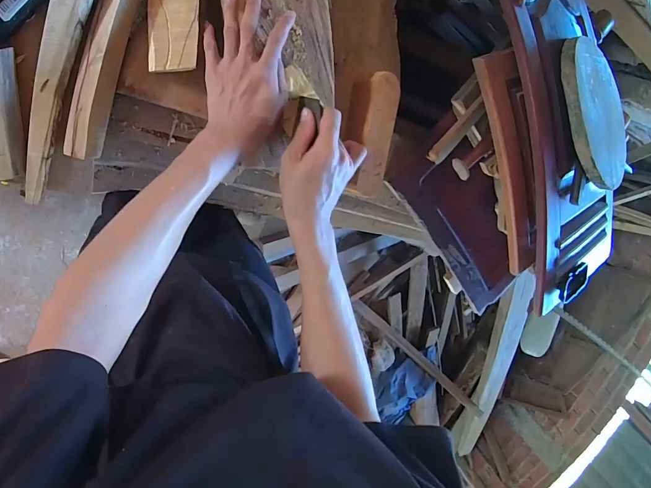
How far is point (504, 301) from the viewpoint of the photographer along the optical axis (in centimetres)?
144.9

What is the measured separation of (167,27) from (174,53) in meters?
0.04

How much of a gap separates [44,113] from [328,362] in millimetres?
471

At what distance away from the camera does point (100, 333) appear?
26.5 cm

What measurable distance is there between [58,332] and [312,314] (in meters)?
0.28

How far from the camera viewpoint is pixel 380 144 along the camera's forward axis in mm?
539

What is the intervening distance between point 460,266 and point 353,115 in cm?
41.1

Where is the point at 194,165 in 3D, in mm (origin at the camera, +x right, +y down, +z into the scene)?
(-131, -81, 364)

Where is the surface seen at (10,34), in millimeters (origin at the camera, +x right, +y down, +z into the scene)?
(-362, -273, 293)

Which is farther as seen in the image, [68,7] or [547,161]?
[547,161]

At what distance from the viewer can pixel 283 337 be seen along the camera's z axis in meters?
0.54

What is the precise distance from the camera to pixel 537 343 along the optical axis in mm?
2137

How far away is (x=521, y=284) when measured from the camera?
135.6 centimetres

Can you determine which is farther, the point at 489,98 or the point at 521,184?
the point at 521,184

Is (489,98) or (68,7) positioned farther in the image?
(489,98)

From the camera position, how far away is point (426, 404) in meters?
1.95

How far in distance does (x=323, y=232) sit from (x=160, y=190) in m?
0.19

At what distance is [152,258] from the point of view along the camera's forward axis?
0.32 meters

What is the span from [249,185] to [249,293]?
251 millimetres

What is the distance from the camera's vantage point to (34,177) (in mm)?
387

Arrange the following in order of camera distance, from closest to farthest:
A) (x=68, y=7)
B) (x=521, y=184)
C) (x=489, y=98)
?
(x=68, y=7) → (x=489, y=98) → (x=521, y=184)

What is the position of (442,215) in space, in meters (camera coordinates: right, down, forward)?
(0.234, -0.057, 0.730)

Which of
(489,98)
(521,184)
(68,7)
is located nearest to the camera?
(68,7)
